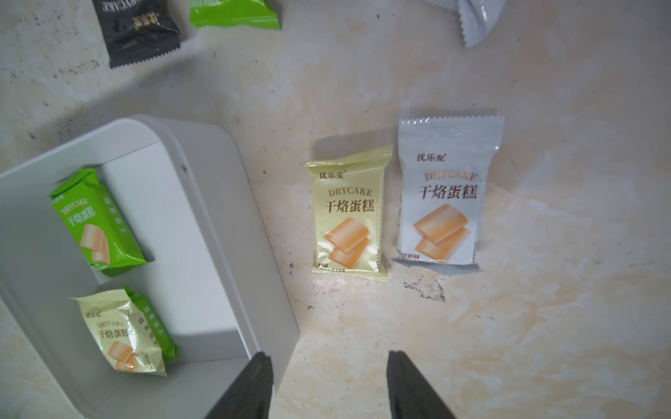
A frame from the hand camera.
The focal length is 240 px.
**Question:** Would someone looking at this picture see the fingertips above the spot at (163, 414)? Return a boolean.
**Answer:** True

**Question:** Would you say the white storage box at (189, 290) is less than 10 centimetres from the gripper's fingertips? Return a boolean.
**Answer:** False

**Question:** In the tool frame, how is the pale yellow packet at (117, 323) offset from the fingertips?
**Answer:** 17.3 centimetres left; 6.7 centimetres down; 6.9 centimetres forward

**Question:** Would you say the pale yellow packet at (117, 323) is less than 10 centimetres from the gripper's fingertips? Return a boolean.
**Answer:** False

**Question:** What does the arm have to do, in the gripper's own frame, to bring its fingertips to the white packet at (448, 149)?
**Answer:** 6.5 centimetres right; 6.1 centimetres up; 7.2 centimetres forward

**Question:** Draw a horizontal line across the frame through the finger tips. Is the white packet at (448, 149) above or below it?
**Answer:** Above

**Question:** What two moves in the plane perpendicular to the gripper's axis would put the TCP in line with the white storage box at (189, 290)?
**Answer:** 12.3 centimetres left; 5.5 centimetres down

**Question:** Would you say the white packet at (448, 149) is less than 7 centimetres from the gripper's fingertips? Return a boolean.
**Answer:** False

